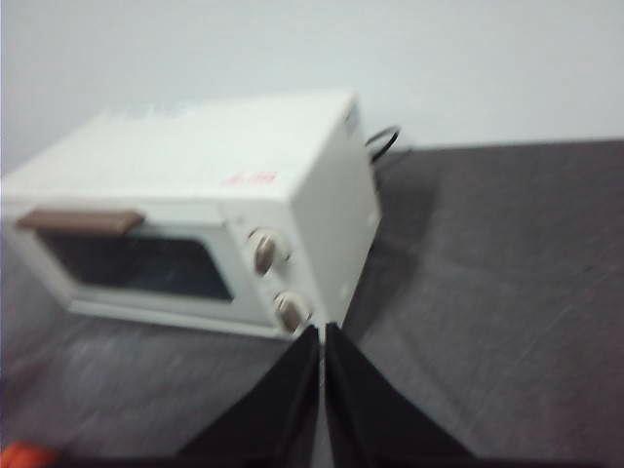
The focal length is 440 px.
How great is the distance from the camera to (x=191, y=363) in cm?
47.2

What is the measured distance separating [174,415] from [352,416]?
0.40 metres

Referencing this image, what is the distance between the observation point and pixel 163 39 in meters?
0.74

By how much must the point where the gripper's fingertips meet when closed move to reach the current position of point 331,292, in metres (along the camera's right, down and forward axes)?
(0.010, 0.027, 0.289)

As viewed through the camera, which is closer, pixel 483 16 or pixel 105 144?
pixel 105 144

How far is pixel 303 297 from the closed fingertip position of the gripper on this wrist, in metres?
0.27

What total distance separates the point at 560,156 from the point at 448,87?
0.632ft

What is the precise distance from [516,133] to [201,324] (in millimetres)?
545

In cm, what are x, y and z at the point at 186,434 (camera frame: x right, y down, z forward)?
(-12.3, 18.6, 40.7)

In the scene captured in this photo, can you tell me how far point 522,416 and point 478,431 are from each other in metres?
0.04

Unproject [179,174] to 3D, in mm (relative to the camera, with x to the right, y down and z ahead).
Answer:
(-121, -51, 379)

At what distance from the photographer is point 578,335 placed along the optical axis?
40.9cm

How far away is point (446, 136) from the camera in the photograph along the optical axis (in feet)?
2.36

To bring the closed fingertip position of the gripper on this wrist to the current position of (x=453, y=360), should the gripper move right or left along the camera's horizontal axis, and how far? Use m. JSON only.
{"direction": "right", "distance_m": 0.125}

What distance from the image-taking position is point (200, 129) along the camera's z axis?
455mm

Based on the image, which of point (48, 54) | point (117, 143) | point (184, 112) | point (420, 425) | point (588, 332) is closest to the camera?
point (420, 425)

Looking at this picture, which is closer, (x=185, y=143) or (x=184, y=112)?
(x=185, y=143)

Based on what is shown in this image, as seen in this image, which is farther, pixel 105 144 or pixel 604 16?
pixel 604 16

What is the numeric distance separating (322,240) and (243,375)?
171mm

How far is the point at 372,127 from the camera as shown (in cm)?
74.2

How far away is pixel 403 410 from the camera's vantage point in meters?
0.08

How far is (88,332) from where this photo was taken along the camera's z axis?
54.1cm

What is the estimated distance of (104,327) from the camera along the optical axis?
1.784ft

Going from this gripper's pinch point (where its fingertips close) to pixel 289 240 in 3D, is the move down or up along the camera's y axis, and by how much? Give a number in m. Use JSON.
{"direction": "up", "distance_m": 0.024}

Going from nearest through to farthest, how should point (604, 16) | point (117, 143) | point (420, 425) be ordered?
point (420, 425) < point (117, 143) < point (604, 16)

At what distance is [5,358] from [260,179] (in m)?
0.43

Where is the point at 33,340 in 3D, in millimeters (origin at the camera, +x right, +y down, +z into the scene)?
(-356, 135, 549)
